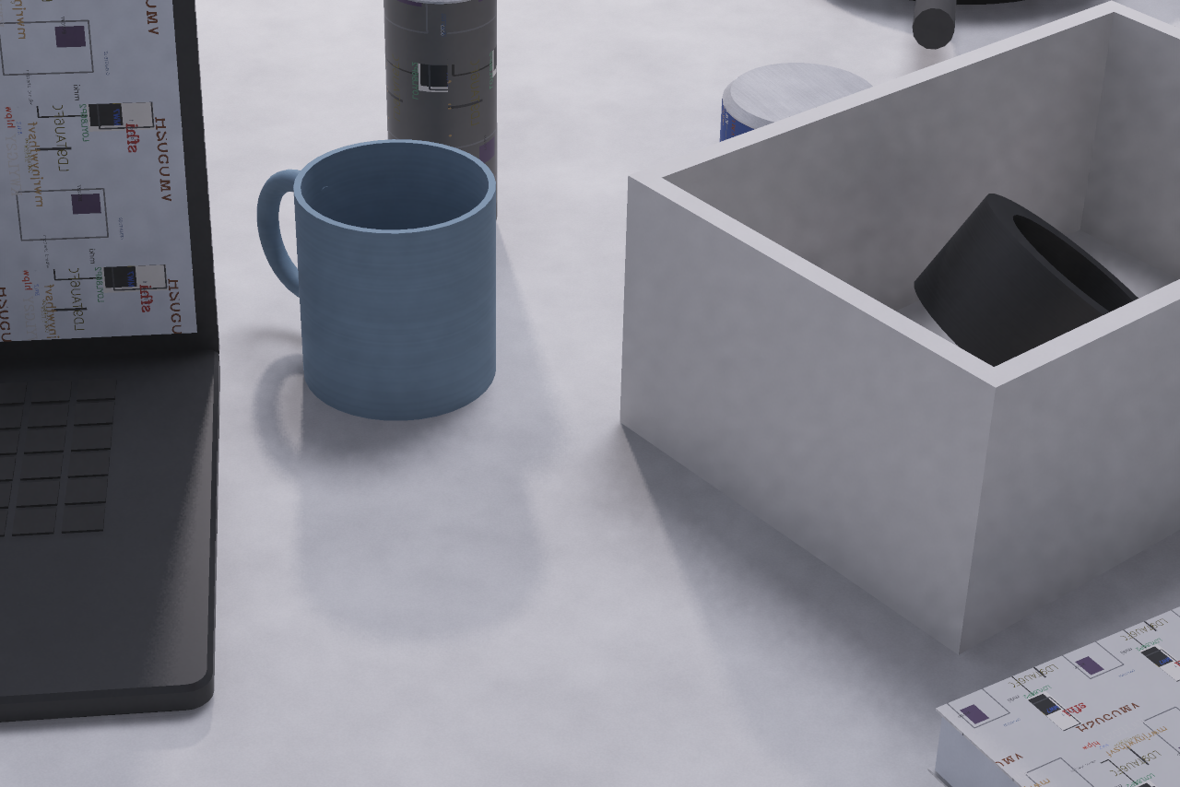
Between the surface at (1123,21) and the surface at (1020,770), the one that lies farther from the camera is the surface at (1123,21).
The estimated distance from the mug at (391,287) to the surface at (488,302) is 5 centimetres.
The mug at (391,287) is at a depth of 96 centimetres.
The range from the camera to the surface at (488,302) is 99 centimetres.
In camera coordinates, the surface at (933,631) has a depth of 87 centimetres.
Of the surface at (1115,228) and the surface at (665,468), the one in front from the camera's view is the surface at (665,468).
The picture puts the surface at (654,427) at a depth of 97 centimetres.
